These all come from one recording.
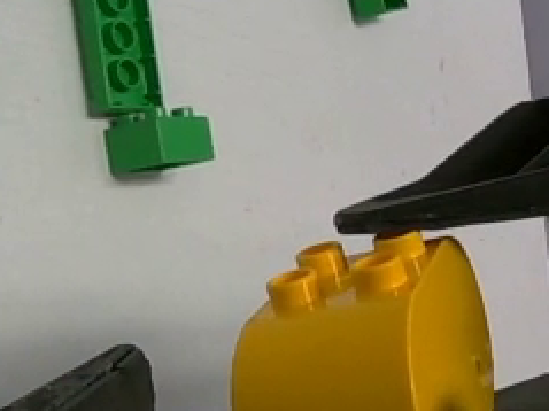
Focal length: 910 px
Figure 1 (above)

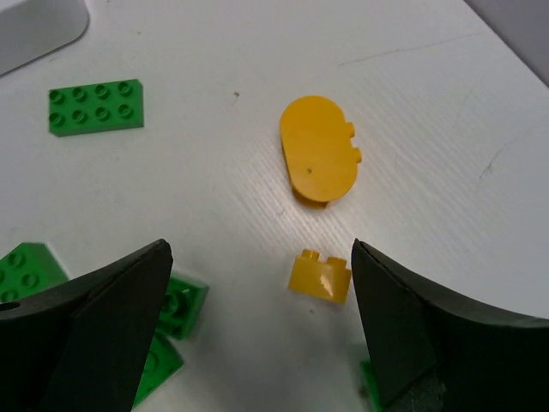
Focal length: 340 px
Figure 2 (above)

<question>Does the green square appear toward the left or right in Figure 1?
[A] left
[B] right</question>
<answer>[A]</answer>
